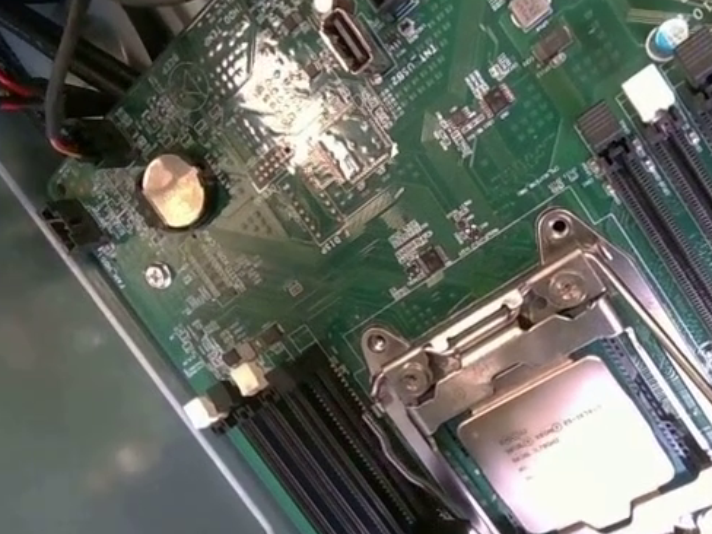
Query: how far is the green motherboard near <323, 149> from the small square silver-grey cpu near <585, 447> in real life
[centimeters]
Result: I'd say 10.1 cm.
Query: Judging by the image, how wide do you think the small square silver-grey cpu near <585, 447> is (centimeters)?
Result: I'd put it at 4.3 cm.
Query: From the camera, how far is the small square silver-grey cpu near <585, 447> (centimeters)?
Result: It's about 14.4 cm away.
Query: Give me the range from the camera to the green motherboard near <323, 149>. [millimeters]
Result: Looks like 149 mm.
